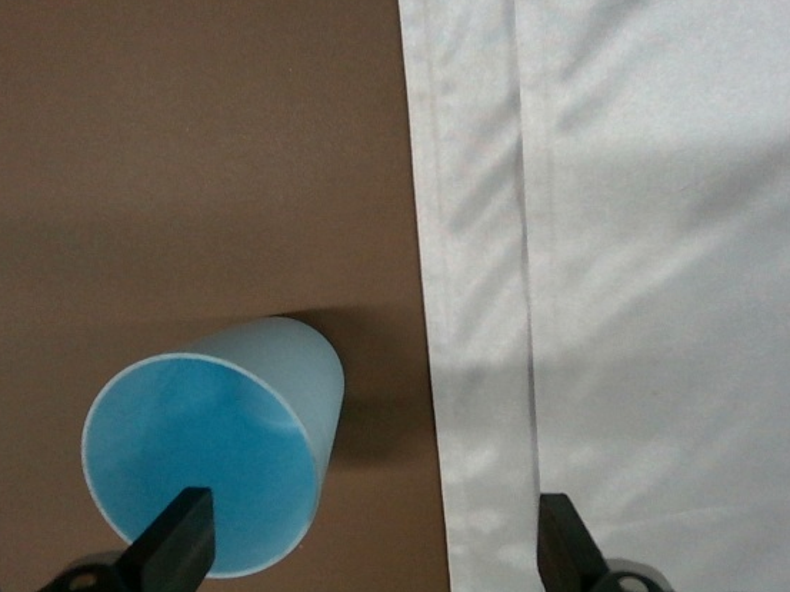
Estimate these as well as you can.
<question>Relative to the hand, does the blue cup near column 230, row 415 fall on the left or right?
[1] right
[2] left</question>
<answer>2</answer>
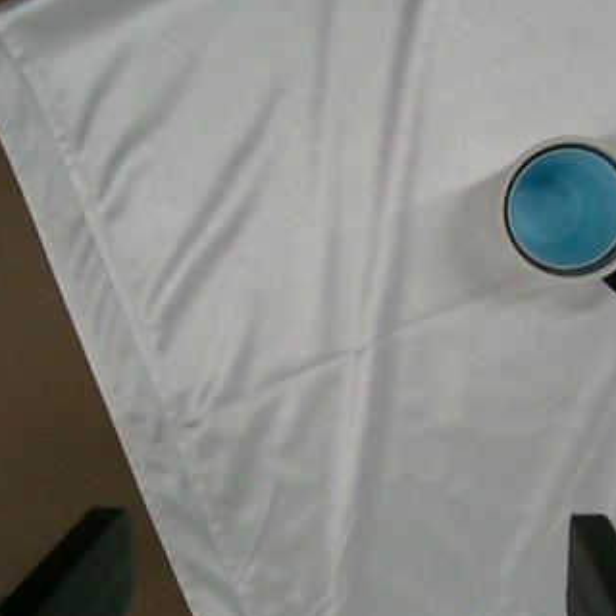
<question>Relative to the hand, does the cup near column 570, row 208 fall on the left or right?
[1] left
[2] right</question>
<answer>2</answer>
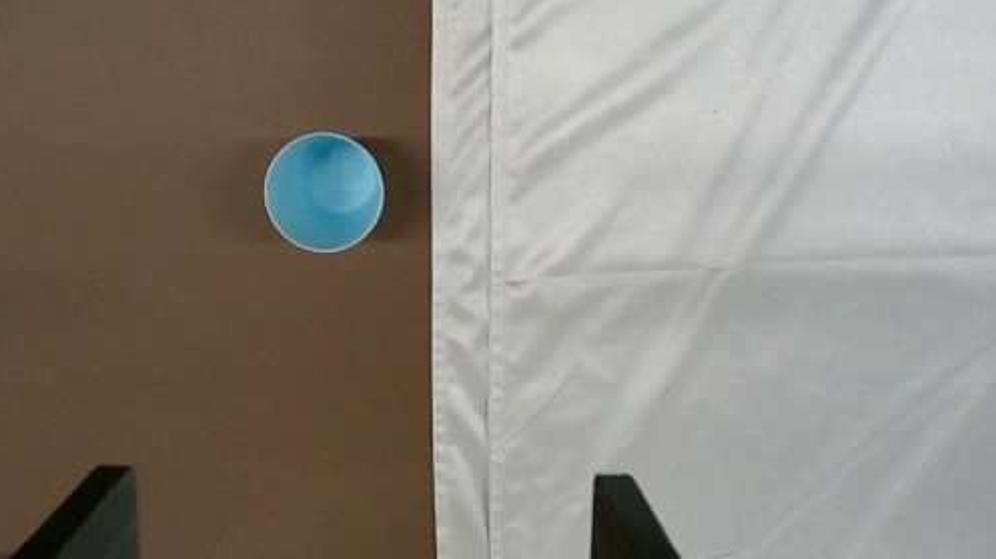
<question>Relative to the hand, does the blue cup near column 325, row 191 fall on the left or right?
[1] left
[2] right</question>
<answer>1</answer>
